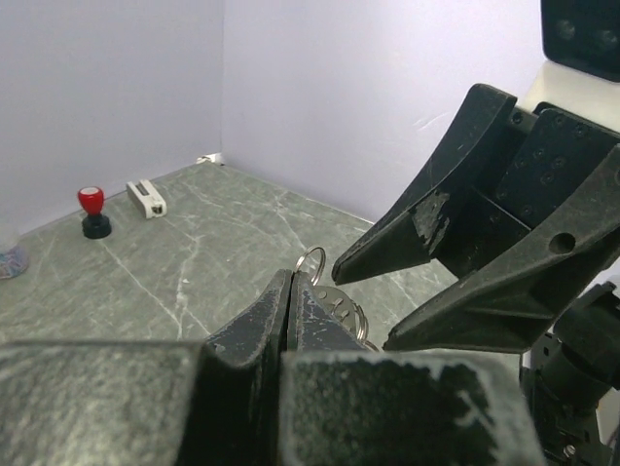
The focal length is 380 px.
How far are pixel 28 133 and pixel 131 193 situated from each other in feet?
0.580

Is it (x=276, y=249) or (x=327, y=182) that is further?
(x=327, y=182)

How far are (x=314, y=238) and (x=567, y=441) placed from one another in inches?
17.33

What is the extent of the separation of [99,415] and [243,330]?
57 millimetres

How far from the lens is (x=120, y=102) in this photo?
0.658 m

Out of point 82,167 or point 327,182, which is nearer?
point 82,167

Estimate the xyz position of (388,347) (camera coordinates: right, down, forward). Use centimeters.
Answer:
(3.3, 4.8, 15.9)

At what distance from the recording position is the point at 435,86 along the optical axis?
2.144ft

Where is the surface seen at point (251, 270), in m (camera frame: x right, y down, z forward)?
(-0.089, 0.057, 0.583)

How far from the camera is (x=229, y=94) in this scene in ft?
2.806

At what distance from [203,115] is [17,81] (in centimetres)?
37.6

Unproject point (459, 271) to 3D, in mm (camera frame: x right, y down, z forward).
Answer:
(86, 22, 218)

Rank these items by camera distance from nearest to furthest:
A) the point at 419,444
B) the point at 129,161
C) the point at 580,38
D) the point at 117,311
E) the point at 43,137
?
1. the point at 419,444
2. the point at 580,38
3. the point at 117,311
4. the point at 43,137
5. the point at 129,161

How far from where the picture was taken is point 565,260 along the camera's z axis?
0.160 metres

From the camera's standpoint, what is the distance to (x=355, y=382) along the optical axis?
3.3cm

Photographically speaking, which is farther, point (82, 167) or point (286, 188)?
point (286, 188)

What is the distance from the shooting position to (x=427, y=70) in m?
0.649

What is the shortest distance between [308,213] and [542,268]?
606 mm

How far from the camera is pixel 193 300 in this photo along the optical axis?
51.3 centimetres

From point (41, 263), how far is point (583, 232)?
24.32 inches

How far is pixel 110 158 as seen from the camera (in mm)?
686

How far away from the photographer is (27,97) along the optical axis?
0.530m

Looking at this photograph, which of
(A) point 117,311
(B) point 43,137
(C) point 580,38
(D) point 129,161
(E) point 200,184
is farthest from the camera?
(E) point 200,184
